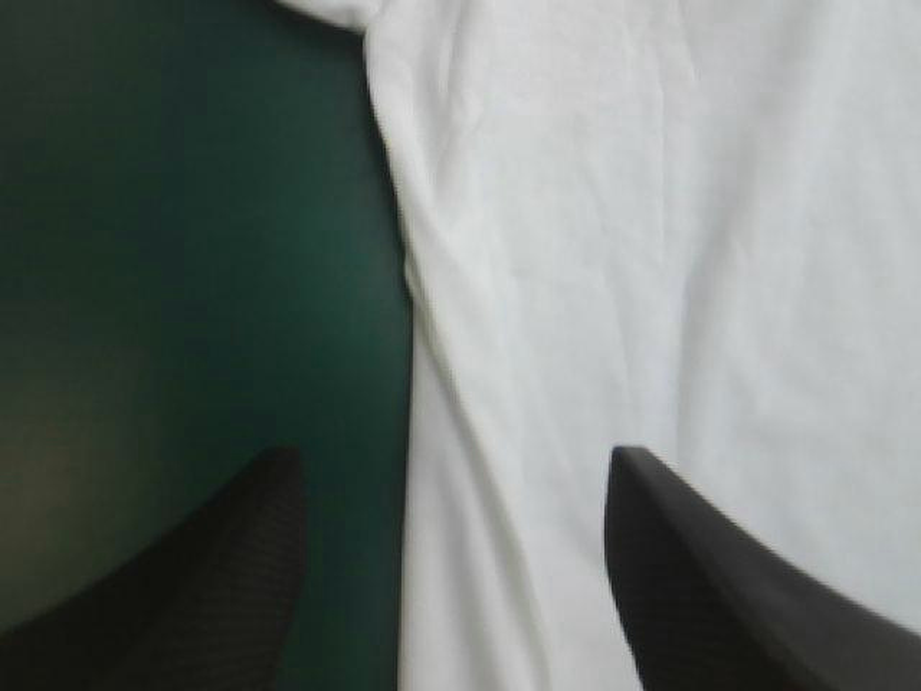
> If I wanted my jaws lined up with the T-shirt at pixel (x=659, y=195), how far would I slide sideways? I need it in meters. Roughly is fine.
right by 0.07 m
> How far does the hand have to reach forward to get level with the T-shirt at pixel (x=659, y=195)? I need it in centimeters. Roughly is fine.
around 13 cm
